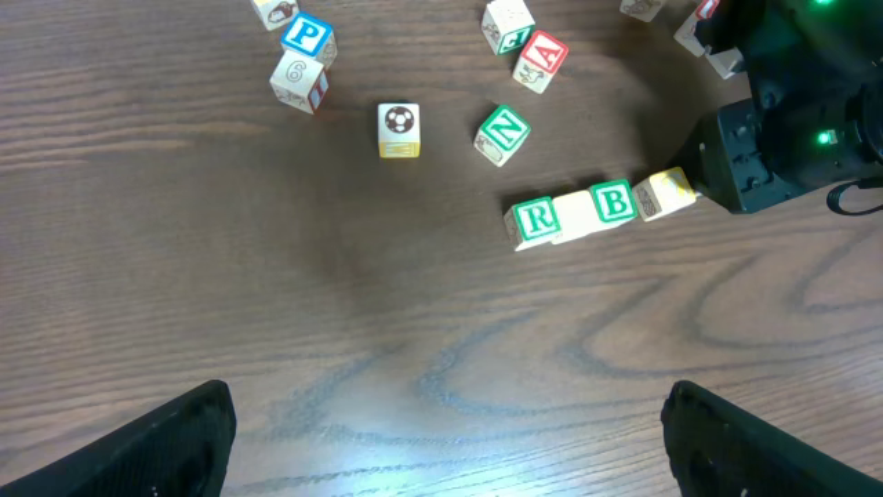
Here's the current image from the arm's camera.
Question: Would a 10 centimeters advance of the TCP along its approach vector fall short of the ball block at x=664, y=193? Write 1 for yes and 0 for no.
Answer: 1

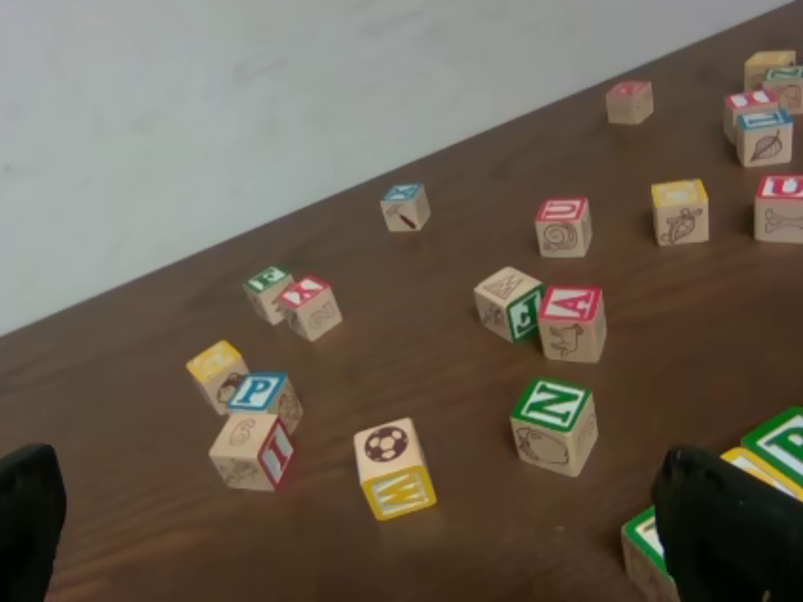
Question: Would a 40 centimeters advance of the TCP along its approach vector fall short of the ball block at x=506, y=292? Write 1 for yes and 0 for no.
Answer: 0

